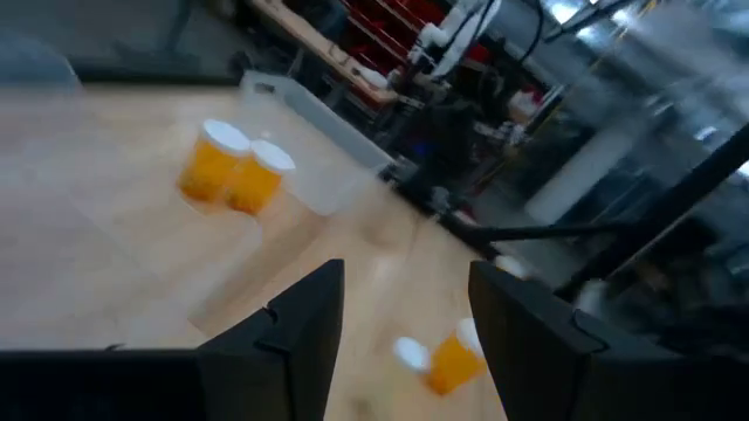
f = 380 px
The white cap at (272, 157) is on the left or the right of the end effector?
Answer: left
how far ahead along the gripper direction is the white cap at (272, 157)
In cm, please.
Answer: approx. 26.3 centimetres
